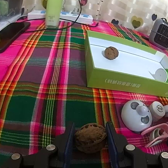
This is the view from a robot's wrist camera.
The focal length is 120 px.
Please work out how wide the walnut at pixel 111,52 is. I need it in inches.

1.1 inches.

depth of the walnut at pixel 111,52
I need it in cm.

22.2 centimeters.

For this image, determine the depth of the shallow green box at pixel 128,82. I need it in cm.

16.5 centimeters.

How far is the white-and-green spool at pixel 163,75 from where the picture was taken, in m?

0.208 meters.

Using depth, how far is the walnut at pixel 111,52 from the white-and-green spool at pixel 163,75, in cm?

11.8 centimeters.

